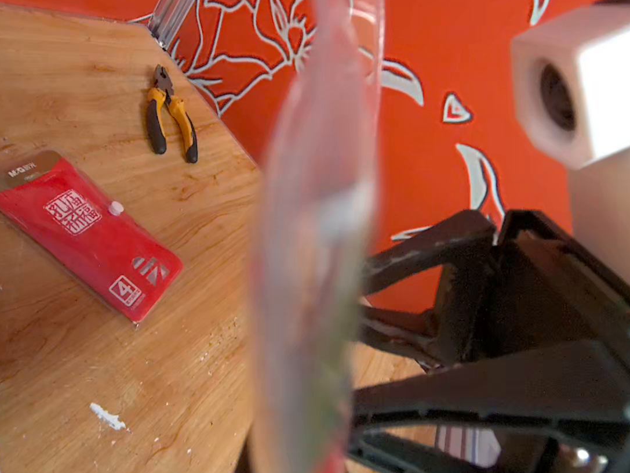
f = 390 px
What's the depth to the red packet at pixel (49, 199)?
33.6 cm.
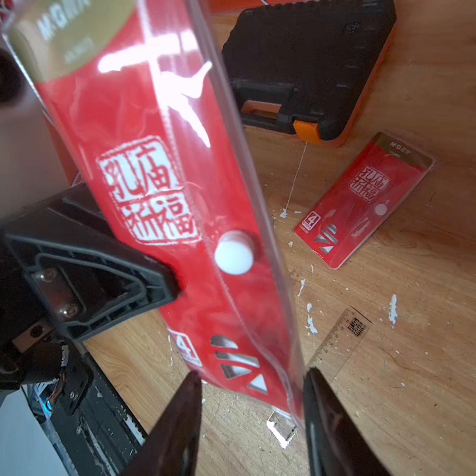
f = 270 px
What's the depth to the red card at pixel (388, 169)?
32.2 cm.
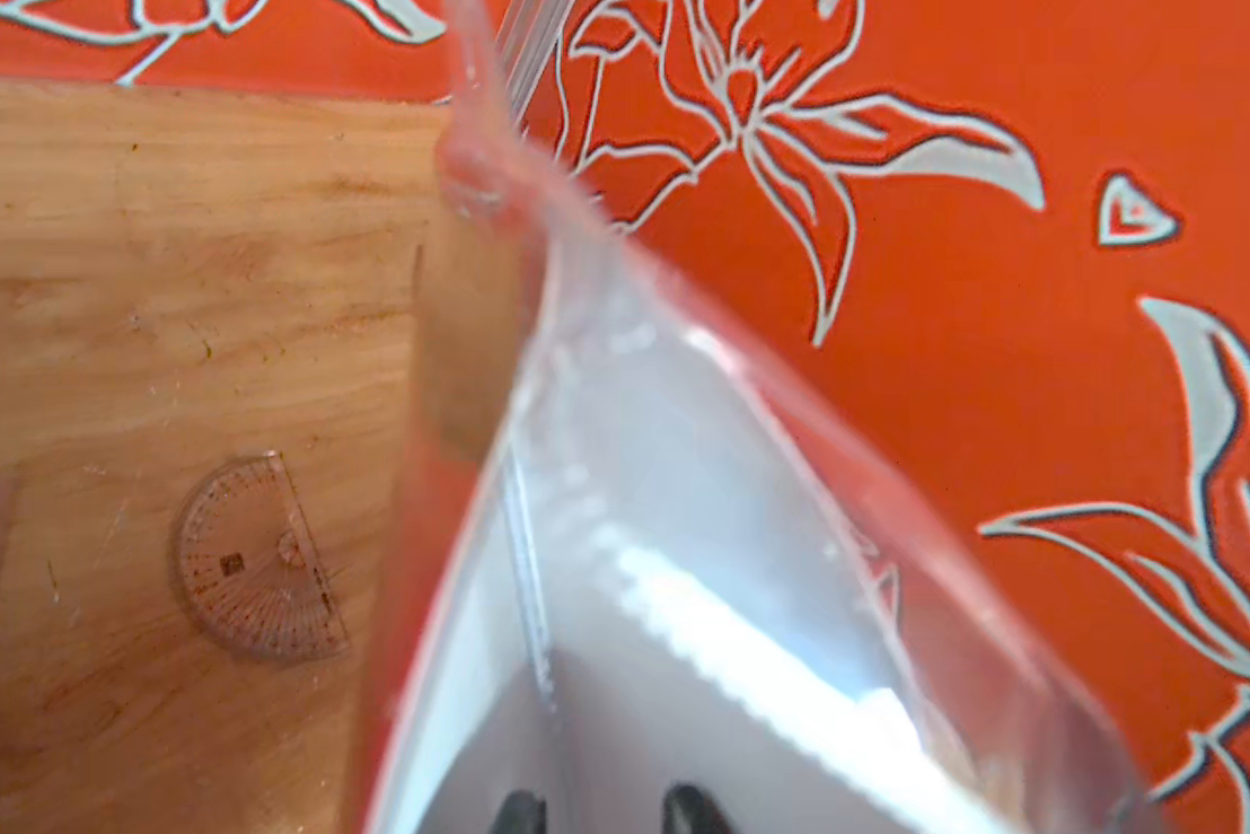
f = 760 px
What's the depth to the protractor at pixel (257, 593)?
31.4 cm.
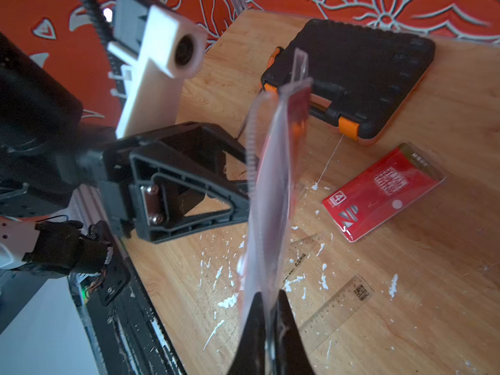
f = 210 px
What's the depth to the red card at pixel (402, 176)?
32.2 cm.
